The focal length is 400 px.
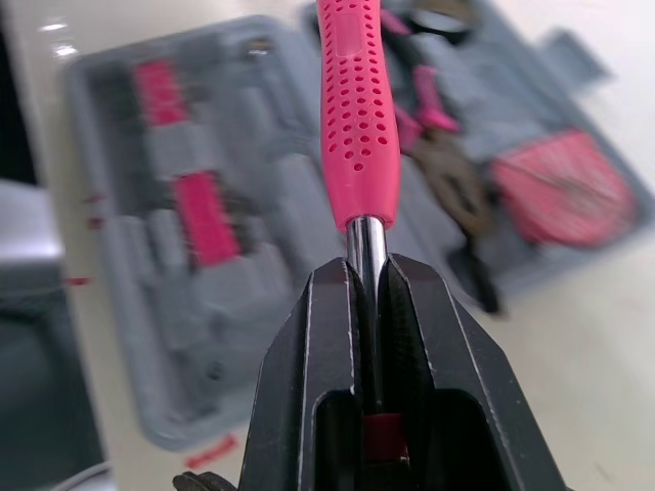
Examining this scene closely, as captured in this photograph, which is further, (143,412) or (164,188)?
(164,188)

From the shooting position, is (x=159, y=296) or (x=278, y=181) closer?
(x=159, y=296)

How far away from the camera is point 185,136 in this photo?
0.186 meters

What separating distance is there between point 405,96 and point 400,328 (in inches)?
6.71

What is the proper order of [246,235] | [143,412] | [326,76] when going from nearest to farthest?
[326,76]
[143,412]
[246,235]

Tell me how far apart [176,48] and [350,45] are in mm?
131

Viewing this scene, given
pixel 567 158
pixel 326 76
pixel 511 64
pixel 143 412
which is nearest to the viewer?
pixel 326 76

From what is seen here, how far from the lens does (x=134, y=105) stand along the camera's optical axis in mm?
198

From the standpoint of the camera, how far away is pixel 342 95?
0.372 feet

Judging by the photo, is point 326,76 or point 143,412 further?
point 143,412

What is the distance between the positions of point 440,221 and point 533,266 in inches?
1.84

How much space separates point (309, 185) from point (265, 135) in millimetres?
39

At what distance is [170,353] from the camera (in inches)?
6.06

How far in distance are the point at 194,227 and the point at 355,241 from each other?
98 mm

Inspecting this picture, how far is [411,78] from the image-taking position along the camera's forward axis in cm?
21.4

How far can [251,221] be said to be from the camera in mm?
178

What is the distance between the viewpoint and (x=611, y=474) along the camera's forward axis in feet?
0.513

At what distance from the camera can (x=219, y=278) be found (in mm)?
164

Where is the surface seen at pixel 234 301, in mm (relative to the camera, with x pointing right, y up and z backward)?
(-38, -23, -162)

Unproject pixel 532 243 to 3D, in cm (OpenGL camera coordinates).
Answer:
(9.6, 0.1, -18.4)

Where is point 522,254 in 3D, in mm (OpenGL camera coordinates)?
(89, -4, -181)

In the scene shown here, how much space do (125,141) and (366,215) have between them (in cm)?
14.9

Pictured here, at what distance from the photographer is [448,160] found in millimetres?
193
